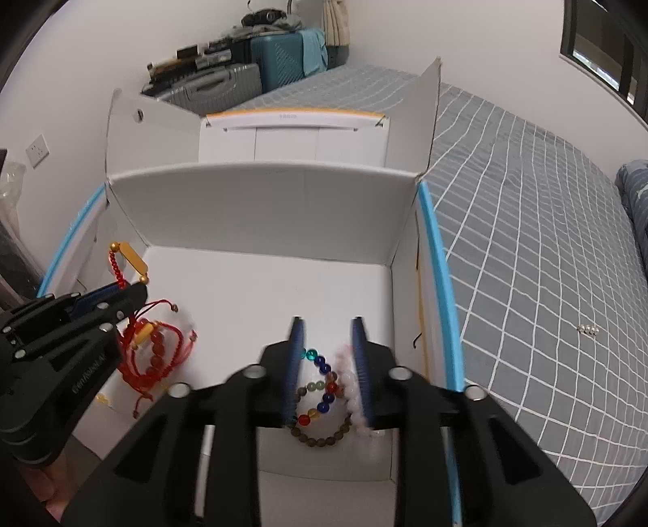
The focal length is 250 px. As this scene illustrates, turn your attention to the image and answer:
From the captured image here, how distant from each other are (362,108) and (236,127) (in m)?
0.443

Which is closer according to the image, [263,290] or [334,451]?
[334,451]

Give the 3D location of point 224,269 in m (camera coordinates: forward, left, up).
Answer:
(0.266, 0.121, -0.006)

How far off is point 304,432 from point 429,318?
0.139 m

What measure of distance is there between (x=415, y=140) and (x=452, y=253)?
0.506 ft

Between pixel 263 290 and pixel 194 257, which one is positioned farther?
pixel 194 257

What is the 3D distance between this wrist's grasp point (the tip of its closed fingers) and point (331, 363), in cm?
9.6

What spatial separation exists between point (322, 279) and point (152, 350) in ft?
0.662

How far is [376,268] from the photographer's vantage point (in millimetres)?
272

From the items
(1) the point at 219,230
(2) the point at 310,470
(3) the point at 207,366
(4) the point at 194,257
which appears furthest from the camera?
(4) the point at 194,257

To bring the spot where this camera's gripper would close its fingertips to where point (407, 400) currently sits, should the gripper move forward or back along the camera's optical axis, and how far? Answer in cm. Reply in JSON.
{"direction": "back", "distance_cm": 7.1}

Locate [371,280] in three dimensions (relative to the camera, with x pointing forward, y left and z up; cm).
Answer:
(26.2, -4.4, -1.8)

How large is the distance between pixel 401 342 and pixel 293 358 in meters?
0.136

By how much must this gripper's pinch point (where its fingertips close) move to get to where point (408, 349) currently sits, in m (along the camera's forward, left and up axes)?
(0.045, -0.057, -0.028)

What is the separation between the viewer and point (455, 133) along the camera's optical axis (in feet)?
1.919

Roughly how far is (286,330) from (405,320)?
4.31 inches

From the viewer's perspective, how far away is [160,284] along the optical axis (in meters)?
0.250

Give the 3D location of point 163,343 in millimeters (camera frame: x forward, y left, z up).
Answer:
(207, 174, -82)

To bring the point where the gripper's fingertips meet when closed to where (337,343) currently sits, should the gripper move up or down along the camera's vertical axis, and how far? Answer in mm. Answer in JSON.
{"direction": "down", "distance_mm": 37}

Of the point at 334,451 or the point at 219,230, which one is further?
the point at 219,230

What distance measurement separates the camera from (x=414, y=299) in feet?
0.567

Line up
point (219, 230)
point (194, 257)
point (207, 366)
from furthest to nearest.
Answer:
point (194, 257) → point (219, 230) → point (207, 366)

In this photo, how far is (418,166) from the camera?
19.4cm

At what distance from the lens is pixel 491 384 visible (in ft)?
0.617

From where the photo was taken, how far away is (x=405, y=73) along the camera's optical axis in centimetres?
83.3

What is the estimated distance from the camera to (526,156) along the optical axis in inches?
21.64

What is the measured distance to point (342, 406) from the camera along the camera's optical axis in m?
0.187
